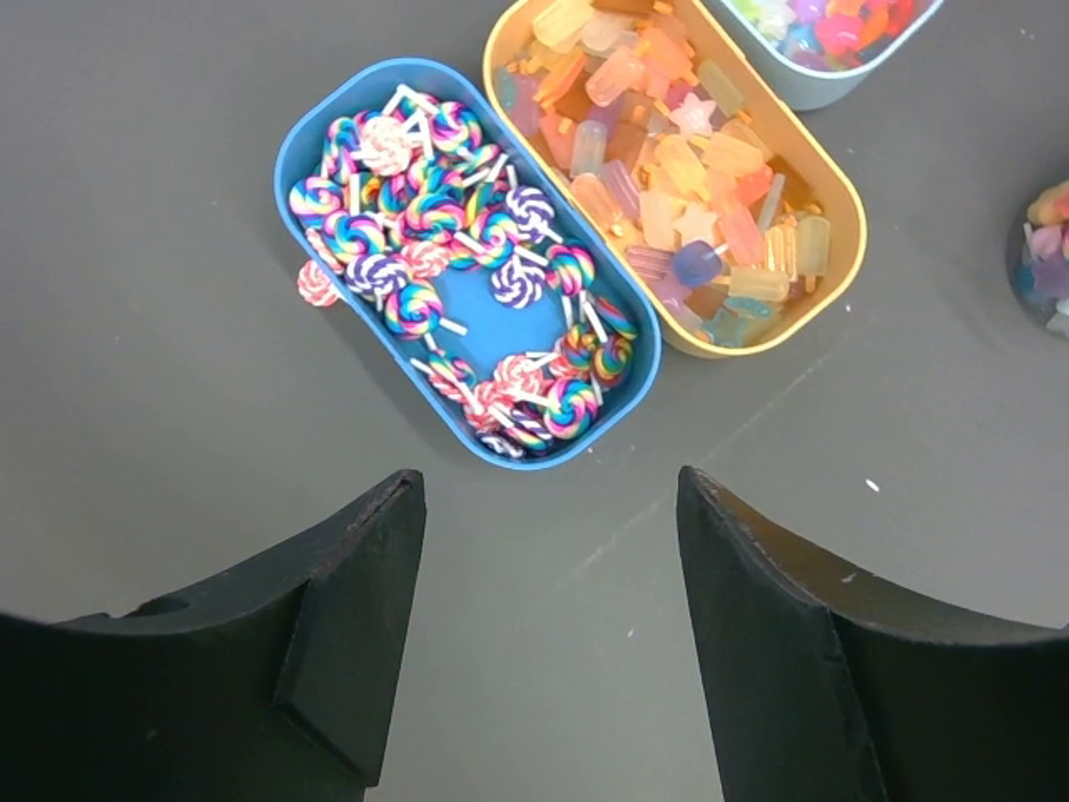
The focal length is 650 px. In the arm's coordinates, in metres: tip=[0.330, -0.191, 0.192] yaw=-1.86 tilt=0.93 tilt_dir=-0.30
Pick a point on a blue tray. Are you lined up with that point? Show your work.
Blue tray: pixel (498, 329)
Spot straight below the gripper: (547, 465)
Offset right in the picture ≈ -0.024 m
Offset up in the picture ≈ 0.065 m
Picture right, in the arm's axes = (cos(yaw), sin(yaw)) = (cos(-1.86), sin(-1.86)) = (-0.285, -0.958)
Picture up, in the arm's axes = (-sin(yaw), cos(yaw)) = (0.958, -0.285)
Move = offset right * picture right + offset up * picture up = -0.024 * (-0.285, -0.958) + 0.065 * (0.958, -0.285) = (0.069, 0.004) m
Goal = tip + move = (0.330, -0.191) + (0.069, 0.004) = (0.399, -0.187) m
Distance to move = sqrt(0.069^2 + 0.004^2) = 0.069 m
Lined up (within 0.02 m)? 0.069 >= 0.02, so no
